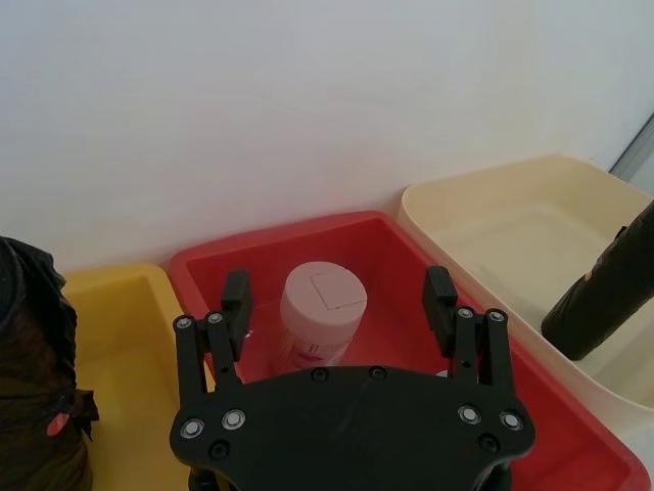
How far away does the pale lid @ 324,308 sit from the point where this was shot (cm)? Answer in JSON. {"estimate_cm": 23.3}
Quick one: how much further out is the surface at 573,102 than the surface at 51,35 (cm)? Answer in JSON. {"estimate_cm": 34.0}
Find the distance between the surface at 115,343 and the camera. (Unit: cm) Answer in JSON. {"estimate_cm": 25.0}
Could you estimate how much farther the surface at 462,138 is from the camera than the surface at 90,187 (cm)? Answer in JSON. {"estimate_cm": 20.2}
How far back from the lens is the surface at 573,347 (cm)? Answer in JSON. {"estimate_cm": 35.8}
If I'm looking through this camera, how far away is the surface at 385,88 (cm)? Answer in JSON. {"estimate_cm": 29.1}
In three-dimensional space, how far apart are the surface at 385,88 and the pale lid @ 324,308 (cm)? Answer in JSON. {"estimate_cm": 16.7}
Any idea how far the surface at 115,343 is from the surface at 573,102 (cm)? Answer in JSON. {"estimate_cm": 55.8}
